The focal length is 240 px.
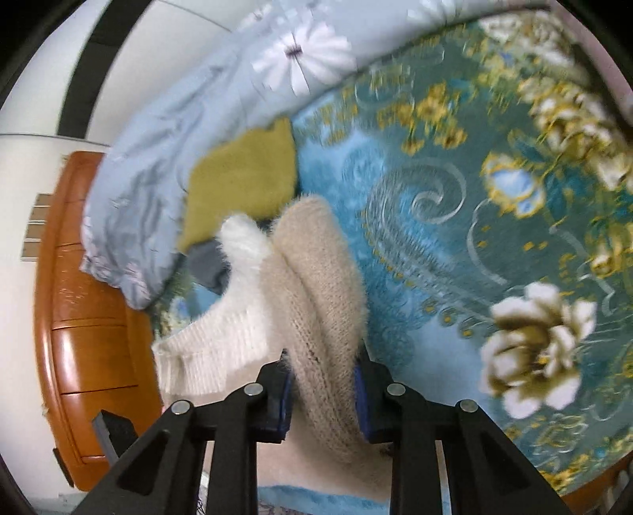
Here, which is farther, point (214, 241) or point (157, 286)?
point (157, 286)

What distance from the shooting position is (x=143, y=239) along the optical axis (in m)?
0.634

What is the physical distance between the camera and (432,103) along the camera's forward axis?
0.837ft

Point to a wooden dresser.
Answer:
[91,317]

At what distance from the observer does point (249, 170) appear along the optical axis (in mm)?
392

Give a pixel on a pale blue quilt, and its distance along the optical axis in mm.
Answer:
[166,151], 561 mm

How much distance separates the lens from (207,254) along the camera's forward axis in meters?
0.410

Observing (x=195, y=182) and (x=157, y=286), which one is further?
(x=157, y=286)

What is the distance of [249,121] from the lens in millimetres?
410

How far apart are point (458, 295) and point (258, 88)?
0.515 meters

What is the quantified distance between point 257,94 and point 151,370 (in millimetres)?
1053

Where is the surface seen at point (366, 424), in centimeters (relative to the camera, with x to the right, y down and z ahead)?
(1.6, 5.0, 6.9)

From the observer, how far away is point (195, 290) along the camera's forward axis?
591 millimetres

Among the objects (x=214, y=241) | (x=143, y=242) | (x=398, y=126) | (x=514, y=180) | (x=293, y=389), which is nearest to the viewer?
(x=293, y=389)

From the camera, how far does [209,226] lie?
403 millimetres

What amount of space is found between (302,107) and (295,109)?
0.041ft

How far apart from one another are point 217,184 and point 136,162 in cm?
47.2

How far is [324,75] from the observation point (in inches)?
12.95

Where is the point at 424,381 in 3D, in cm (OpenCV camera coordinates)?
(13.1, 13.2, 25.7)
